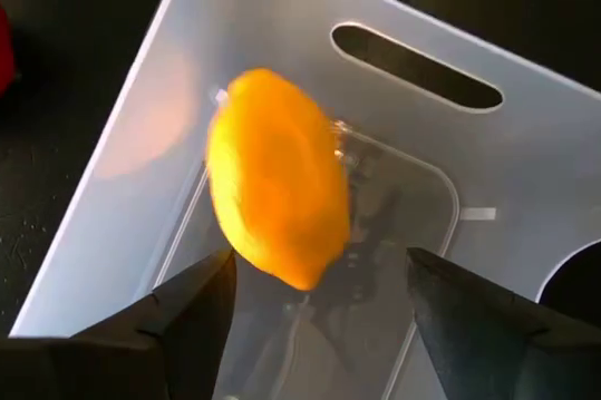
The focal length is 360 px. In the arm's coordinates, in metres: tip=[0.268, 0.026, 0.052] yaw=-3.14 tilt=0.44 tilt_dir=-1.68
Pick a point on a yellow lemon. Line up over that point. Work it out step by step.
Yellow lemon: pixel (273, 189)
Spot straight below the gripper: (319, 262)
Error right in the image: about -0.016 m
Error up in the image: about 0.024 m
Image right, in the arm's axes = (cos(yaw), sin(yaw)) = (cos(-3.14), sin(-3.14)) = (-1.000, -0.002)
Image up, in the arm's axes = (-sin(yaw), cos(yaw)) = (0.002, -1.000)
Move = error right * image right + error up * image up = -0.016 * (-1.000, -0.002) + 0.024 * (0.002, -1.000) = (0.016, -0.024) m
Goal = tip + move = (0.268, 0.026) + (0.016, -0.024) = (0.284, 0.002) m
Length of the move = sqrt(0.016^2 + (-0.024)^2) = 0.029 m
Lined up before the move (within 0.02 m)? 0.029 >= 0.02, so no
